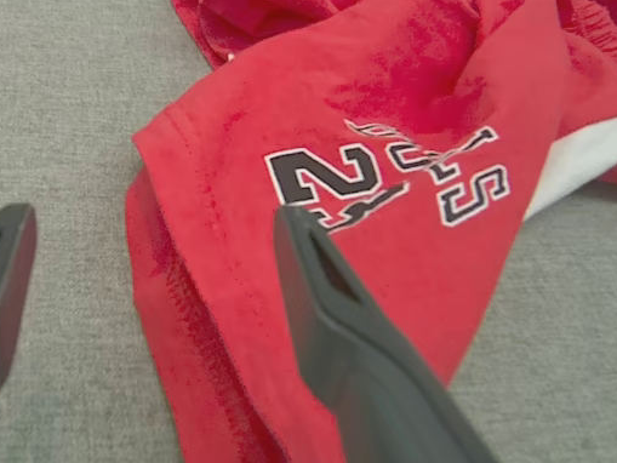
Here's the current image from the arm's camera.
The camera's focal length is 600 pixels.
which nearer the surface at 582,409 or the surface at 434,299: surface at 434,299
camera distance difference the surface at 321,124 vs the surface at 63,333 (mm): 44
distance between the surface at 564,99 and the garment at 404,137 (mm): 67
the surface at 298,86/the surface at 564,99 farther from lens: surface at 564,99
